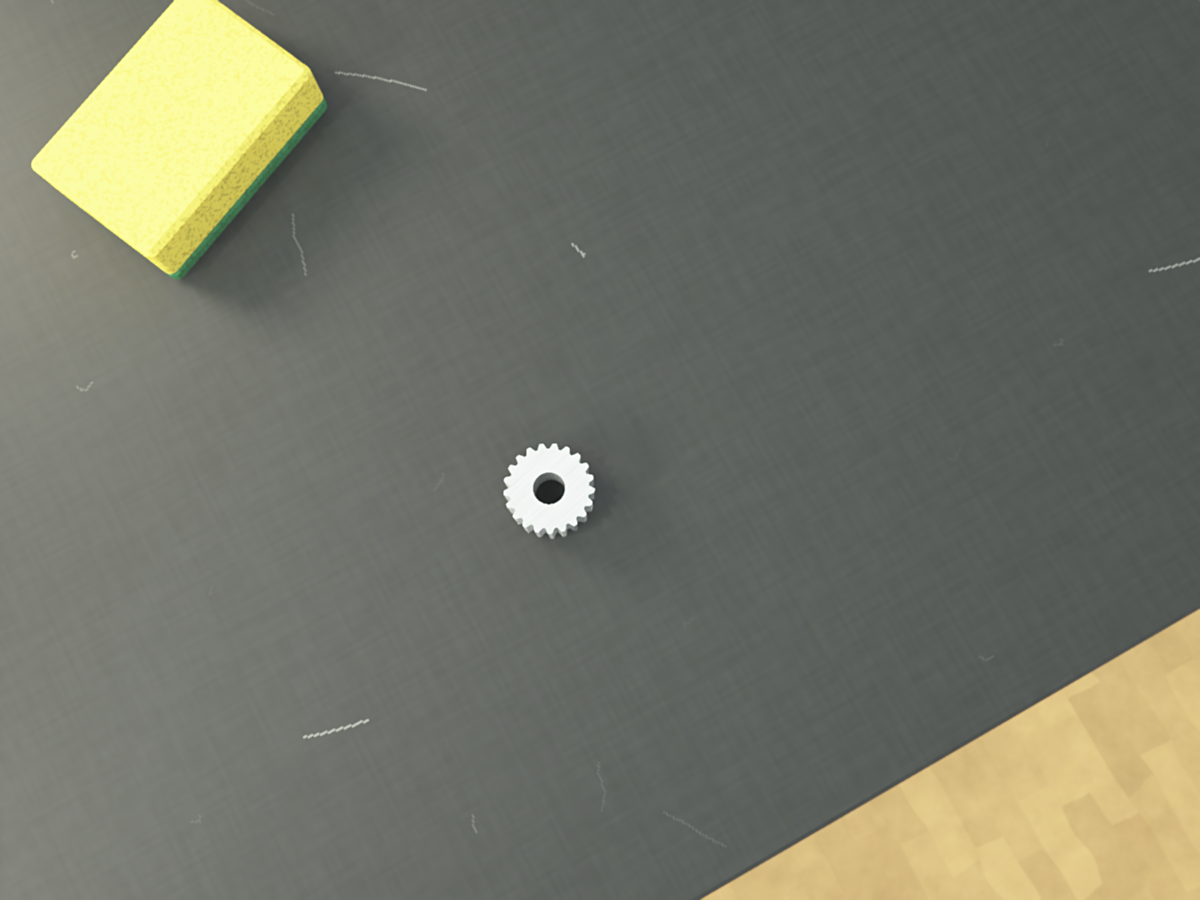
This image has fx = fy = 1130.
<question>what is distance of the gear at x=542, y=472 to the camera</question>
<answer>15.3 inches.</answer>
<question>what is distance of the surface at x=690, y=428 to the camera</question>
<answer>16.2 inches.</answer>
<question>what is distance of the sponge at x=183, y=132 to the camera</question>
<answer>15.7 inches.</answer>
